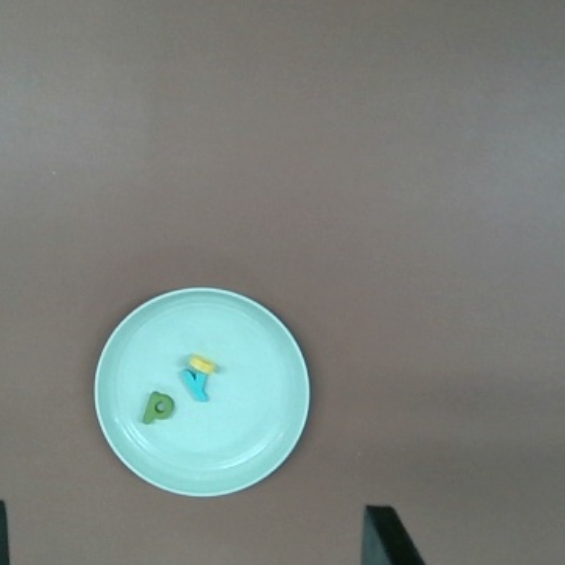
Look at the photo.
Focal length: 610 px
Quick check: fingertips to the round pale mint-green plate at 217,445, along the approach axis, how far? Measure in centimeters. 40.8 centimeters along the approach axis.
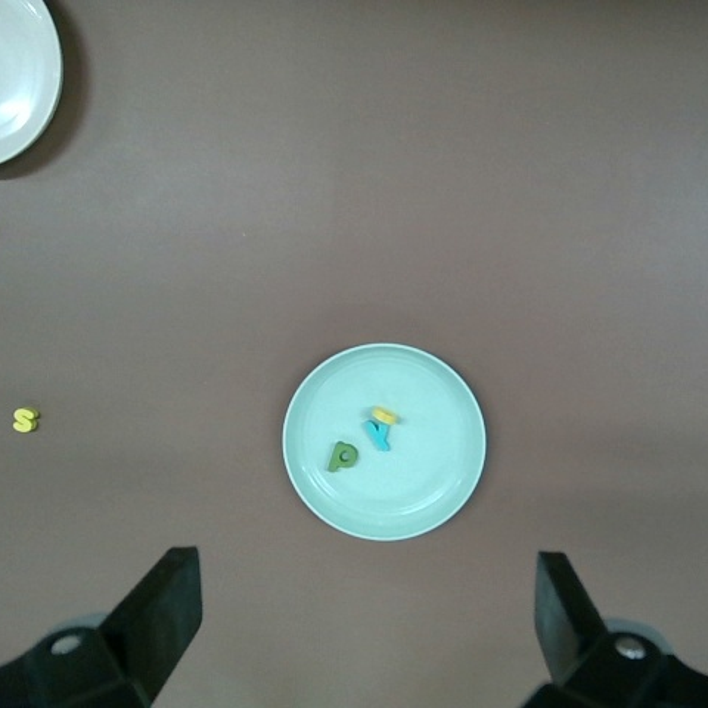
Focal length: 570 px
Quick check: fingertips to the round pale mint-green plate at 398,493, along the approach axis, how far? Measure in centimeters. 40.8 centimeters along the approach axis.
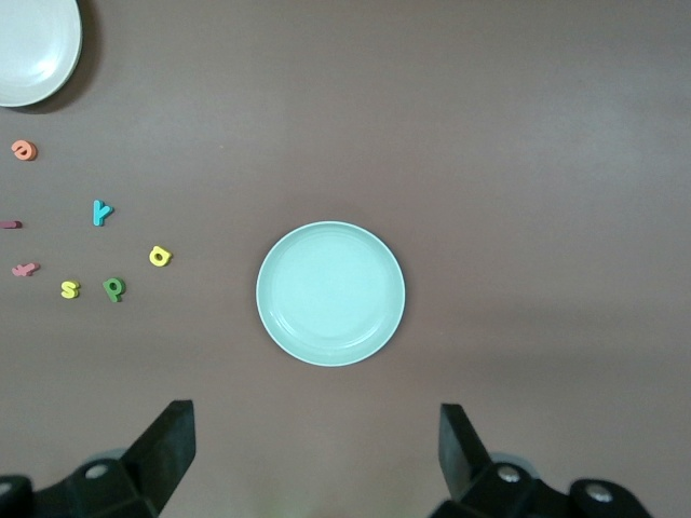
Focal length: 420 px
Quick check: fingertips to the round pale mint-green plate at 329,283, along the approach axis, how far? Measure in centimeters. 41.0 centimeters along the approach axis.
